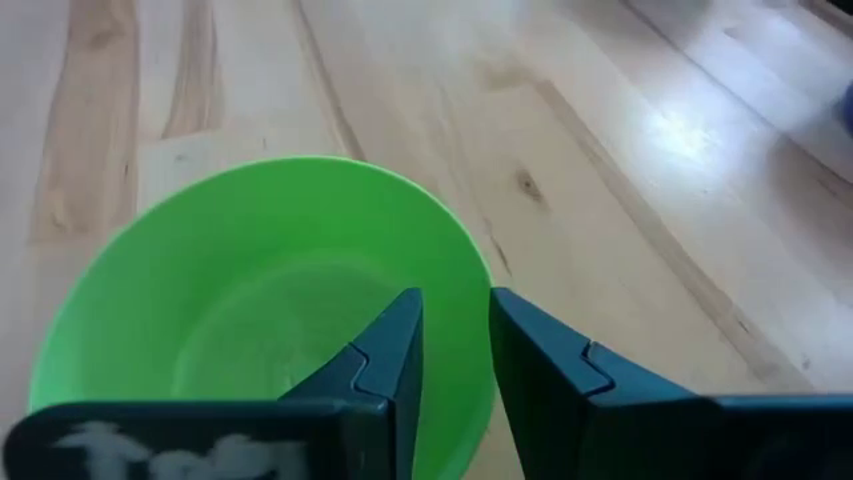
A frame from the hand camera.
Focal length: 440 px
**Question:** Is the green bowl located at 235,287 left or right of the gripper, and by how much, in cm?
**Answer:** 7.6 centimeters left

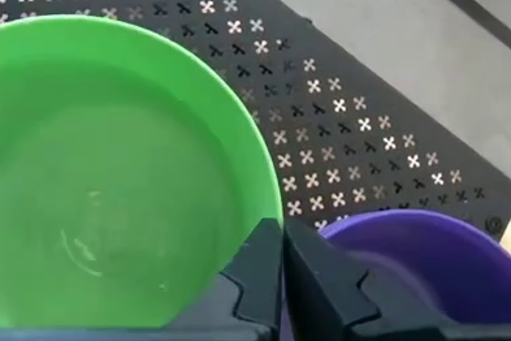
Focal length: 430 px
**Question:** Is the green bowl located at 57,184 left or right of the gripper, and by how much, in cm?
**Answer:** 8.0 centimeters left

